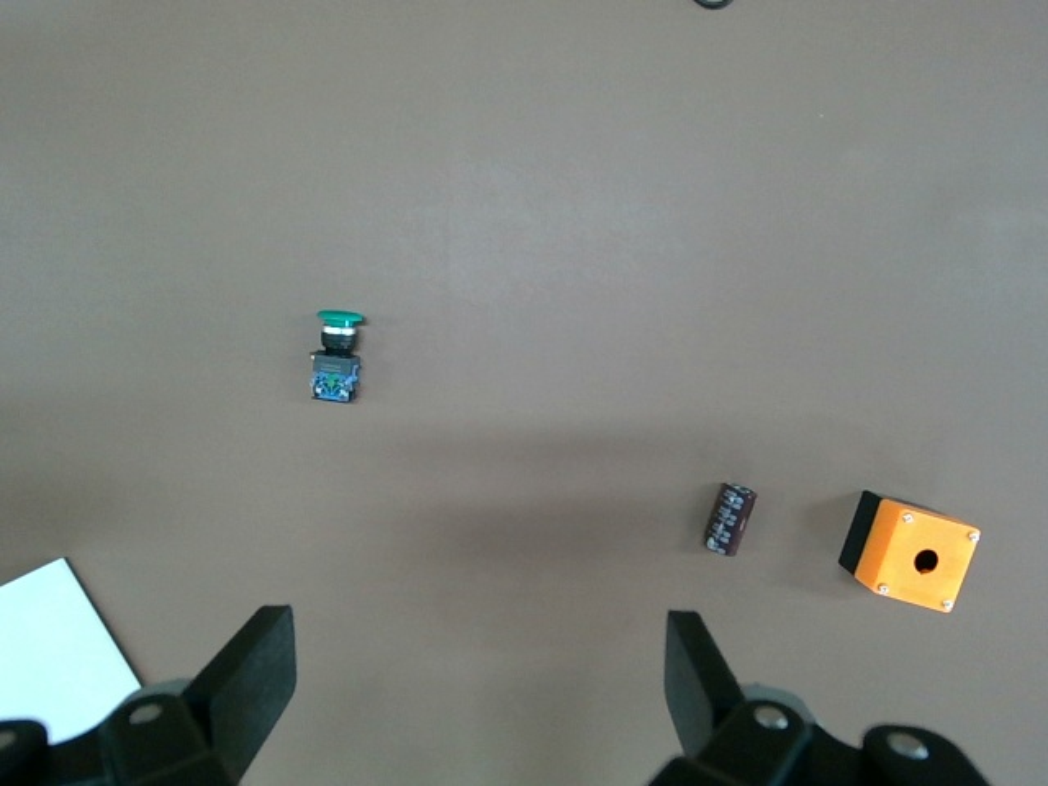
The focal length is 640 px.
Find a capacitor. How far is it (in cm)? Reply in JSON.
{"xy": [732, 506], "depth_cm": 57.3}
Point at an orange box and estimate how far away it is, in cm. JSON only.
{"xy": [911, 552], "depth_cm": 54.2}
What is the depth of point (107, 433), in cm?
58.6
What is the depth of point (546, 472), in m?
0.591
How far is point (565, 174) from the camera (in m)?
0.559
